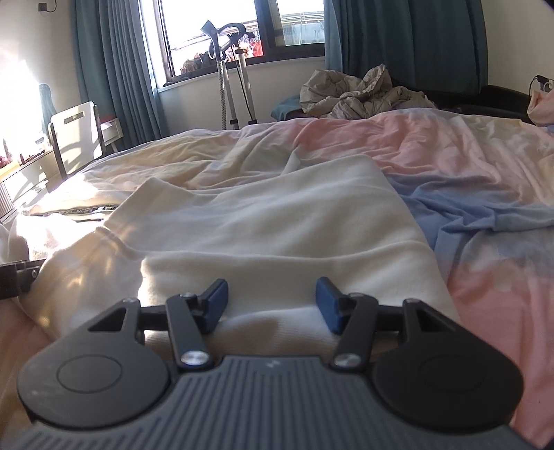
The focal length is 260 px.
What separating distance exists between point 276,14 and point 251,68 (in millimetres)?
472

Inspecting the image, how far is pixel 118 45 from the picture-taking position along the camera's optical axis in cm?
129.5

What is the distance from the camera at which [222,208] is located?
0.24 meters

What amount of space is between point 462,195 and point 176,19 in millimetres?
2155

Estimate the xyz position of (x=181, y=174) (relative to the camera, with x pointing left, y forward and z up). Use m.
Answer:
(0.152, 0.413, 0.082)

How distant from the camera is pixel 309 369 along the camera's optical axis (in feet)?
0.18

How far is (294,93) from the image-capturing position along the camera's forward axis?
4.991 feet

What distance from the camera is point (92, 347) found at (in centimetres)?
5.2

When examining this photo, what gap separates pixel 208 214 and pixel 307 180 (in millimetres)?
109

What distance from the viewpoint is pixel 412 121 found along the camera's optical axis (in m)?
0.50

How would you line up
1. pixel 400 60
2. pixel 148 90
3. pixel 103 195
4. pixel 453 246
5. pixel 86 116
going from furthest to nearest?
pixel 148 90
pixel 400 60
pixel 86 116
pixel 103 195
pixel 453 246

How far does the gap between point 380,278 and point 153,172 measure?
1.447 feet

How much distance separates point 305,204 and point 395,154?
304 millimetres

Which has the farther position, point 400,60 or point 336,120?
point 400,60

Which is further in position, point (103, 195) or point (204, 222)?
point (103, 195)

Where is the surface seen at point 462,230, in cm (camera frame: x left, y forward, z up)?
(-19.8, 21.5, -0.7)

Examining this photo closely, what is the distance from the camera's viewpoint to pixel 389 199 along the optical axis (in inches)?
7.99

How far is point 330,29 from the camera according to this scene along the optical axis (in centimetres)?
119.1

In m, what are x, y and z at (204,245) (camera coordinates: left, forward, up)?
(0.051, 0.191, -0.017)

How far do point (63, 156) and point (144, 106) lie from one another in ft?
2.51

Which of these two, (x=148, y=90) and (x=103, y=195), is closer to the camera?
(x=103, y=195)

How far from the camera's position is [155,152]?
0.53 m

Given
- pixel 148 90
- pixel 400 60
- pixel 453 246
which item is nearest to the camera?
pixel 453 246
